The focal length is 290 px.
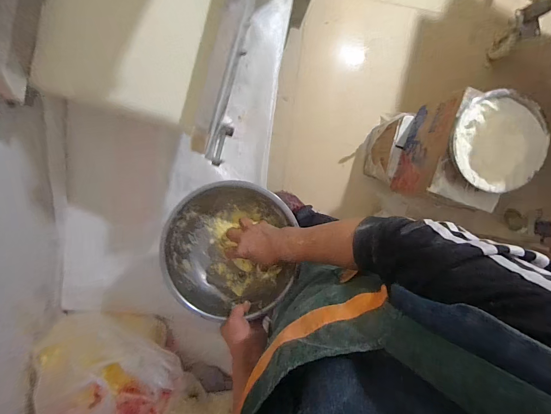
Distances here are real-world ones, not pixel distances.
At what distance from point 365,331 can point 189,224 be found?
429 millimetres

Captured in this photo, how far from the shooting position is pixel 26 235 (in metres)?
0.655

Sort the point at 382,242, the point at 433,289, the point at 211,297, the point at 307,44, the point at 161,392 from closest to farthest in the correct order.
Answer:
1. the point at 433,289
2. the point at 382,242
3. the point at 211,297
4. the point at 161,392
5. the point at 307,44

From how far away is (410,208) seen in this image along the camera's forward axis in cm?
120.0

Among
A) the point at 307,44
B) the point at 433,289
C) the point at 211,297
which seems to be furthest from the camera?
the point at 307,44

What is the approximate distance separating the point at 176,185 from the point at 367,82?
3.014 ft

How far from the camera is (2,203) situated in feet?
1.784

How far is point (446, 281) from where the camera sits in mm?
260

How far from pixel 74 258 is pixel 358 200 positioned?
1.047 m

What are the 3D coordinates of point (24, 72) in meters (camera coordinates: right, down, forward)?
(-0.420, -0.224, 0.486)

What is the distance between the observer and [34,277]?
72.8 cm

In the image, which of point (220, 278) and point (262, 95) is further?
point (262, 95)

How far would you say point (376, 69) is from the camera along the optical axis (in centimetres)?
122.1

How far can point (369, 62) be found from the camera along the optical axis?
3.962ft

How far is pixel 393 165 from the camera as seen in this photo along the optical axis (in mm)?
1043

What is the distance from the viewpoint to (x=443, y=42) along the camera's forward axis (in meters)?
1.227

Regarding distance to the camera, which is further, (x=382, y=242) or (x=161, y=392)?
(x=161, y=392)

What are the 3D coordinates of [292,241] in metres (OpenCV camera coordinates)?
(0.027, 0.057, 0.472)

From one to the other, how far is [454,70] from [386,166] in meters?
0.594

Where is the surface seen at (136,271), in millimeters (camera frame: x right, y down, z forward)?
(-351, 164, 735)

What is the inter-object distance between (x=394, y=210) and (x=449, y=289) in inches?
40.66

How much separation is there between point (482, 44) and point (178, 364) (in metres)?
1.604
